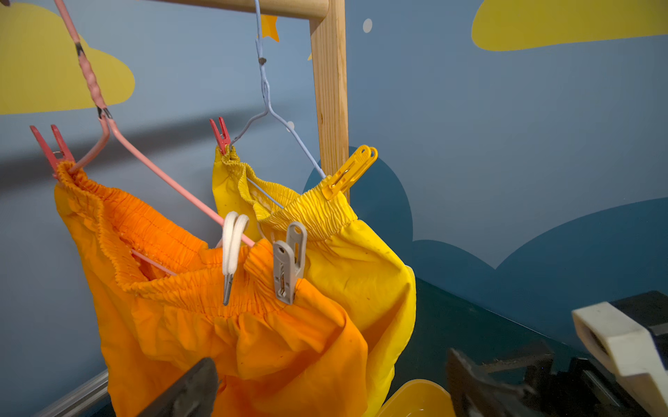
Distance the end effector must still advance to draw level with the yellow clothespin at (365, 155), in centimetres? 13.2 centimetres
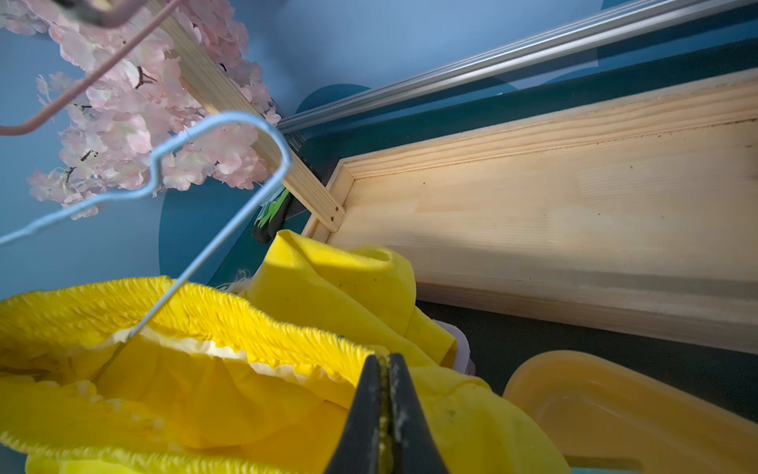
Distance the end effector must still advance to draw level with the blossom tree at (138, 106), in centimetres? 18.6 centimetres
